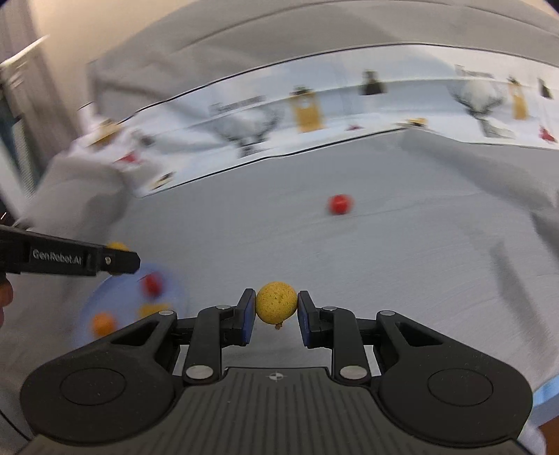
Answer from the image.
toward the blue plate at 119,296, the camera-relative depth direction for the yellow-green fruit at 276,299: farther
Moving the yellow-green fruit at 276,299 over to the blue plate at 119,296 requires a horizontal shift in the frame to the left.
